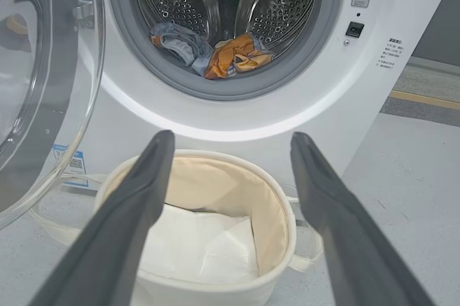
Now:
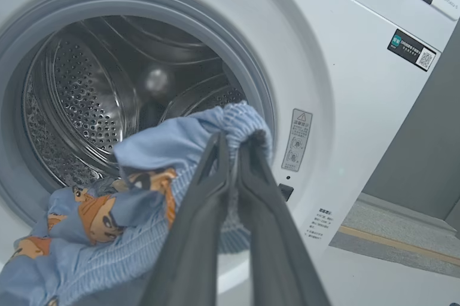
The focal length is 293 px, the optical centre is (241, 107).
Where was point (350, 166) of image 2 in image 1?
out of view
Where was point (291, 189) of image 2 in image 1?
[361, 25]
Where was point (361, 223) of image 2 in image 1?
[456, 96]
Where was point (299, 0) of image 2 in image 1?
out of view
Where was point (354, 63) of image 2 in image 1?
out of view
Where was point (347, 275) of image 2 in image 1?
[439, 142]
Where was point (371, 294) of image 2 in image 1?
out of view
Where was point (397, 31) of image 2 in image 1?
out of view
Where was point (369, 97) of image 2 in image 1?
out of view
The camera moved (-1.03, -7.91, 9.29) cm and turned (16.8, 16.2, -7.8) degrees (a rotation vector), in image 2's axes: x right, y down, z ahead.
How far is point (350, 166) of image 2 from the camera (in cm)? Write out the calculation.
Same point in image 1: out of view, so can't triangulate
Depth: about 37.6 cm
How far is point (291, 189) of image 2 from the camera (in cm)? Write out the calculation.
Same point in image 1: (361, 25)
Lens distortion: small
Corrected for the turn = (361, 25) rotated by (-16.8, -16.2, 7.8) degrees = (273, 126)
Disparity in y = 126 - 189 = -63 px
Pixels from centre = 126 - 107 = 19 px
Depth = (focal length * move down - pixels from centre * move ahead) / disparity = (293 * (-7.91) - 19 * 9.29) / (-63) = (-2317.63 - 176.51) / (-63) = -2494.14 / (-63) = 39.6 cm
